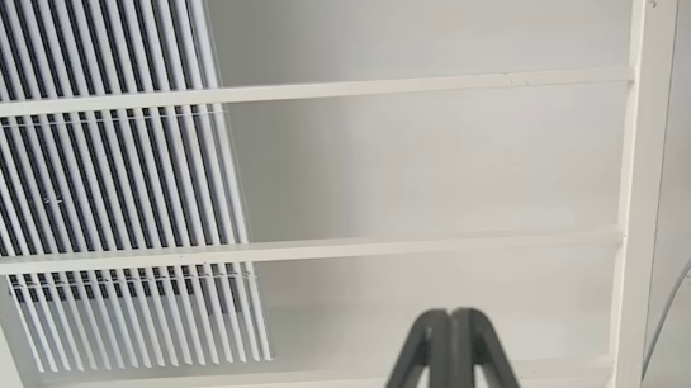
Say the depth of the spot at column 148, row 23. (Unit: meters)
approximately 0.841 m
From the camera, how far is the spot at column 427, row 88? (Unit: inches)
approximately 28.2 in
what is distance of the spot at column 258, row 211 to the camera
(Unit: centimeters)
approximately 105.6 cm
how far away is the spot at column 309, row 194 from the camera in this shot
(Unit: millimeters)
approximately 1039 mm
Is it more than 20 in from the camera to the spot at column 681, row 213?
yep
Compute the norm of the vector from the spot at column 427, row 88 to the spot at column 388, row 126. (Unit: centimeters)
approximately 27.9 cm
